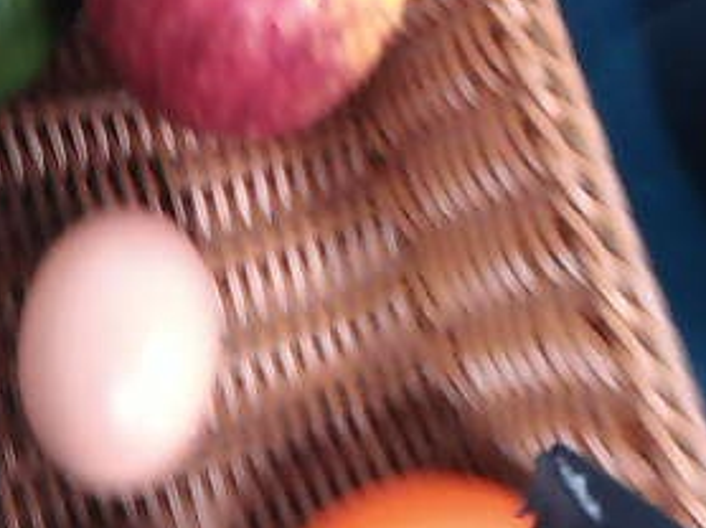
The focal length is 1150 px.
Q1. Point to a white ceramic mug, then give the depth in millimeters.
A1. I don't see the white ceramic mug anywhere in the frame.

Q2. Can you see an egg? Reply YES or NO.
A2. YES

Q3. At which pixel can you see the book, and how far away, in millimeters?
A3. I can't find the book in this picture.

